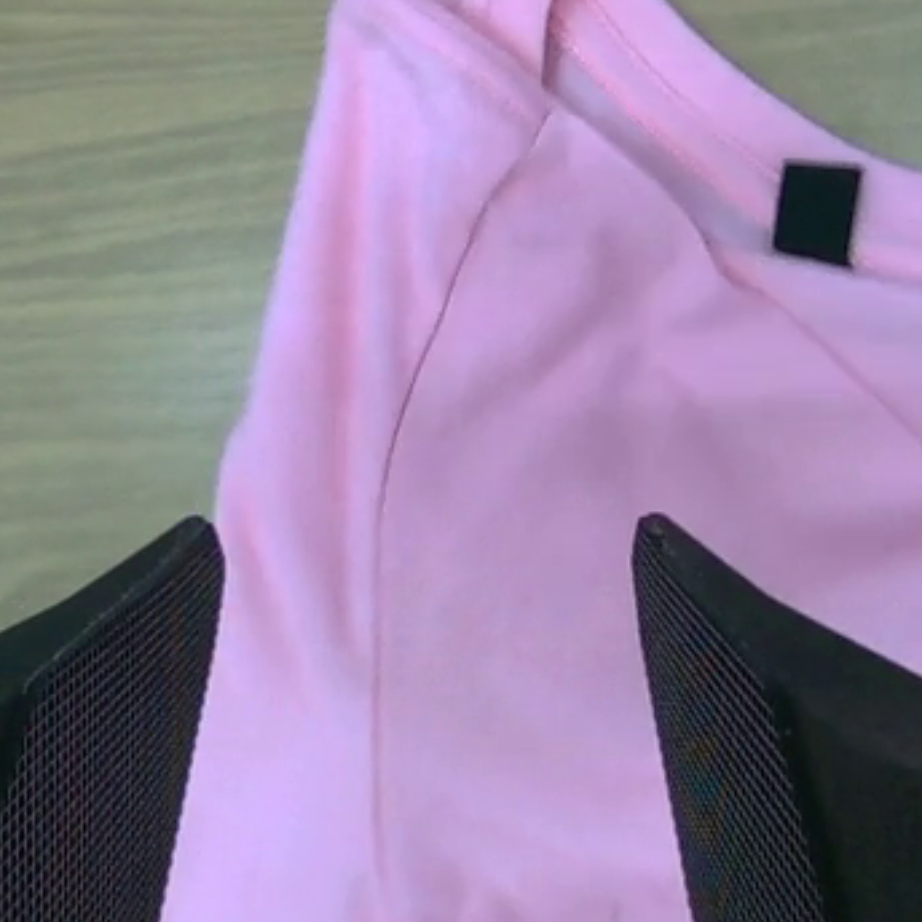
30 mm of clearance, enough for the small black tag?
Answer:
Yes
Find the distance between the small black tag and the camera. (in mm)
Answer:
From the viewpoint of this photo, the small black tag is 217 mm away.
